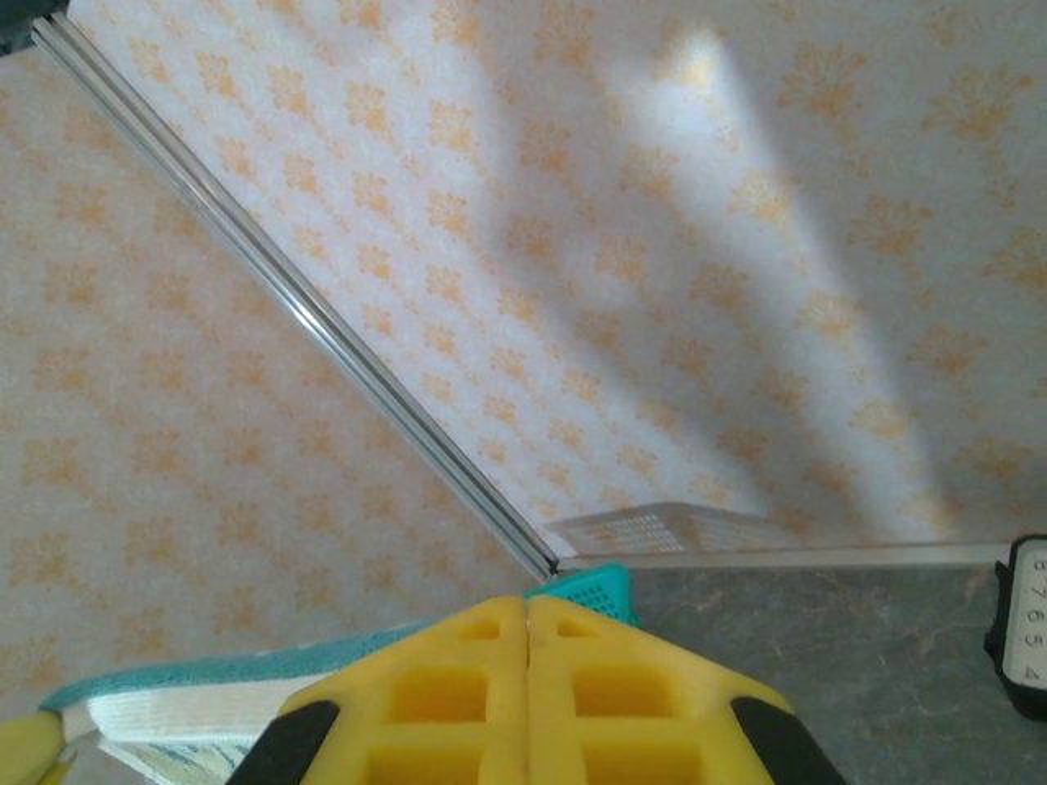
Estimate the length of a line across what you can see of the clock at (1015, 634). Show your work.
Physical span ≈ 13.6 cm
Edge pixels: (1015, 542), (1015, 707)
Span in the image = 707 − 542 = 165 px
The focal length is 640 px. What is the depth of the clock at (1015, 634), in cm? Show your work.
Distance from the camera = focal length × physical span ÷ span in the image = 640 × 13.6 ÷ 165 = 52.8 cm
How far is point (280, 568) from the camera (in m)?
0.761
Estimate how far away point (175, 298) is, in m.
0.743
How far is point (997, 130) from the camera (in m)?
0.405
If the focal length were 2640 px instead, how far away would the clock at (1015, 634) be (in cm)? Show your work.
Distance from the camera = focal length × physical span ÷ span in the image = 2640 × 13.6 ÷ 165 = 217.6 cm
